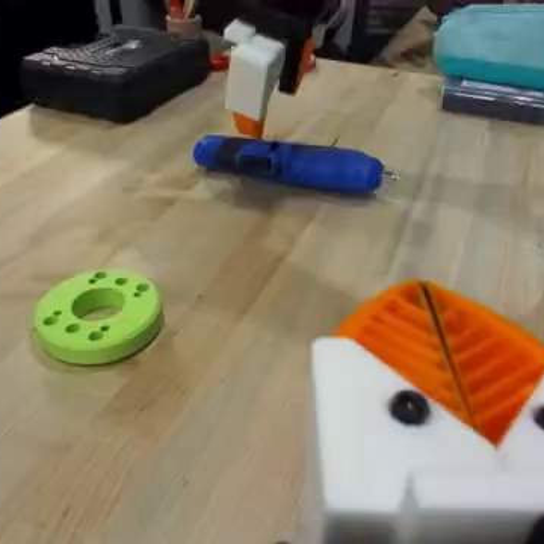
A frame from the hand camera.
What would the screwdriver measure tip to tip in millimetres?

205 mm

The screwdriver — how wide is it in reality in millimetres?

43 mm

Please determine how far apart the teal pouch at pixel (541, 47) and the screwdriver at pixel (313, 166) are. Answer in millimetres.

398 mm

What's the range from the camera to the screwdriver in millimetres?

561 mm

